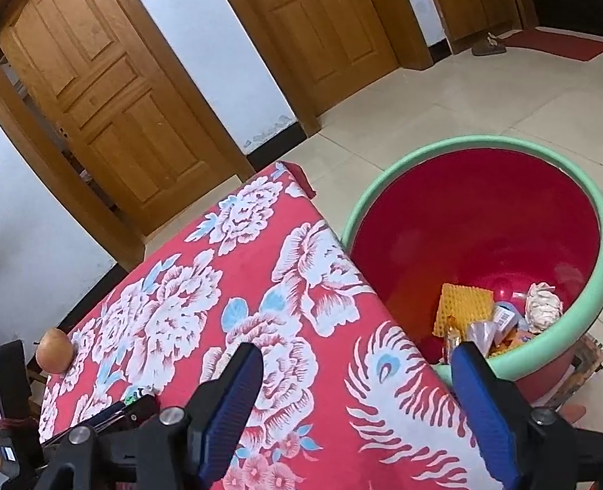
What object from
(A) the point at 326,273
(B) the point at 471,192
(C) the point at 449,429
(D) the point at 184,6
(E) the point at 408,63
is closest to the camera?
(C) the point at 449,429

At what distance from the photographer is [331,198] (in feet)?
4.580

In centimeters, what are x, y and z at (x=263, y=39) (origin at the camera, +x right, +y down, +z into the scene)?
(-23.4, -106.9, 158.4)

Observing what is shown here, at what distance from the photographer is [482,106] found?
132.8cm

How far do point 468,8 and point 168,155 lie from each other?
217.1 cm

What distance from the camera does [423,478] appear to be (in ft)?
0.451

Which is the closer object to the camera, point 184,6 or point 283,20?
point 184,6

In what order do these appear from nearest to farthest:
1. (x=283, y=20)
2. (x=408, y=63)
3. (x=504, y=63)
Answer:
(x=504, y=63)
(x=283, y=20)
(x=408, y=63)

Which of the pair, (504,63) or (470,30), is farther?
(470,30)

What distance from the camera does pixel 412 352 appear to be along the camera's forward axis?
0.635ft

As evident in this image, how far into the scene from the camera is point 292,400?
0.212m

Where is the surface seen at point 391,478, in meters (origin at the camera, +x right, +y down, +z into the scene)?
(0.043, 0.122, 0.146)

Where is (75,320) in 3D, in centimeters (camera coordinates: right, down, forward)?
(-153.1, 47.2, 192.2)

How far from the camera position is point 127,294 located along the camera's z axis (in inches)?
18.32

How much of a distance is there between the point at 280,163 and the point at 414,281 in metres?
0.244

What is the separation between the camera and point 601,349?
0.308 meters

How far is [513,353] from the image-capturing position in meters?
0.167

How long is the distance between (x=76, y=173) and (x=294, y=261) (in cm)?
203.5

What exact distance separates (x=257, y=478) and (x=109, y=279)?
2.095m

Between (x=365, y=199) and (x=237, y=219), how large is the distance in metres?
0.166

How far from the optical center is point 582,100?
1.021 m

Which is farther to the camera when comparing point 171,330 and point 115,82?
point 115,82

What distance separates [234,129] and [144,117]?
0.582 metres
